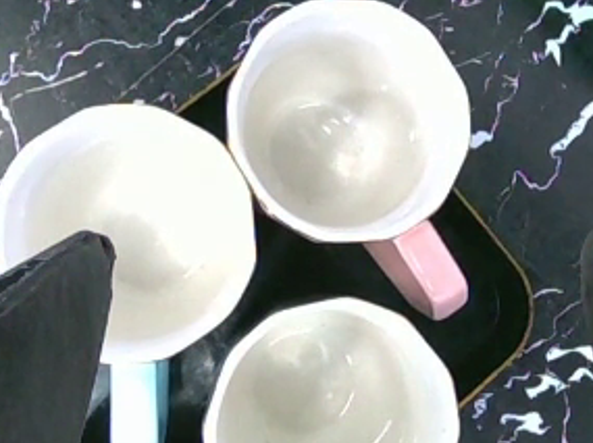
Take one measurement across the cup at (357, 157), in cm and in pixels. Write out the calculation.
True span ≈ 7.7 cm
Opposite edges: (233, 156), (462, 159)
Apparent span = √((462 - 233)² + (159 - 156)²) = 229 px
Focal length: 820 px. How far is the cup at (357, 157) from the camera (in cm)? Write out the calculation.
Distance = focal length × true span / apparent span = 820 × 7.7 / 229 = 27.6 cm
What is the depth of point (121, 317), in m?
0.259
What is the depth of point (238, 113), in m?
0.266
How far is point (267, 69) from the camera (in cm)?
27.7
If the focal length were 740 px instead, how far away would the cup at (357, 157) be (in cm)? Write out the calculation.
Distance = focal length × true span / apparent span = 740 × 7.7 / 229 = 24.9 cm
